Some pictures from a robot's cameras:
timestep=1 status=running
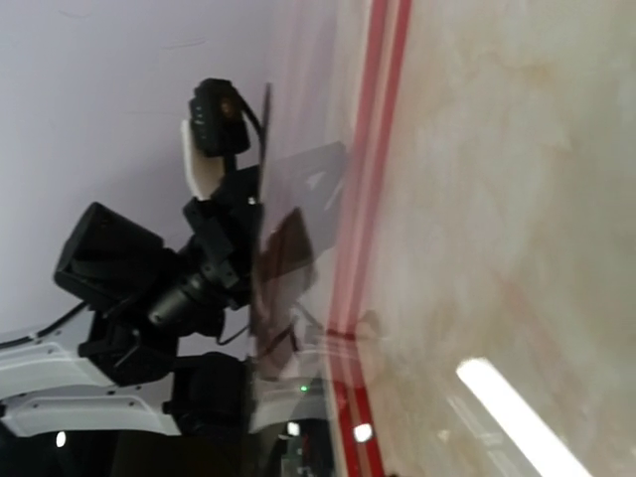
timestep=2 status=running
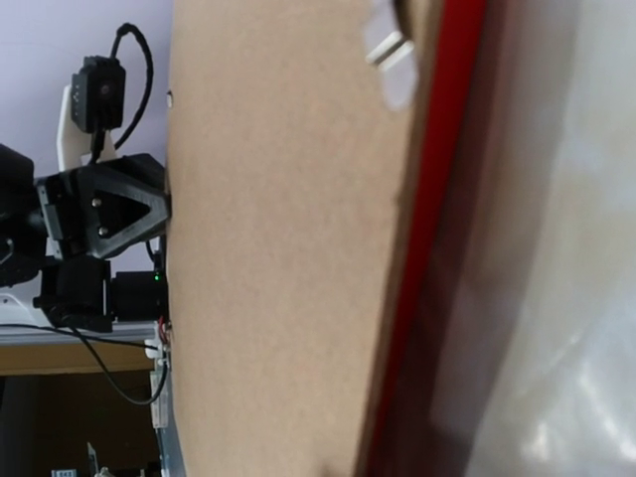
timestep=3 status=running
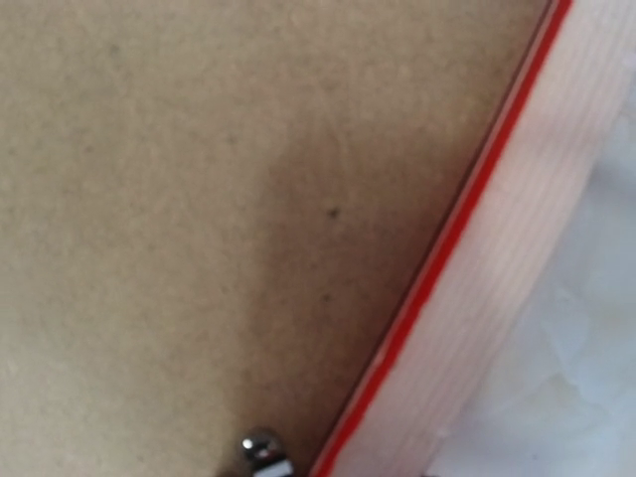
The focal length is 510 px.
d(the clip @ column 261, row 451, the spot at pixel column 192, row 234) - 47 mm
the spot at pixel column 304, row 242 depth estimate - 95 mm
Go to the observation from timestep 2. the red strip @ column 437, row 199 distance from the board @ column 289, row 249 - 47 mm
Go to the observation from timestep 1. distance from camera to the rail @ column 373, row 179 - 305 mm
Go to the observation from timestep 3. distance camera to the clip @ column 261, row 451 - 101 mm
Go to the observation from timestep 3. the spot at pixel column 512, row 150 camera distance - 88 mm
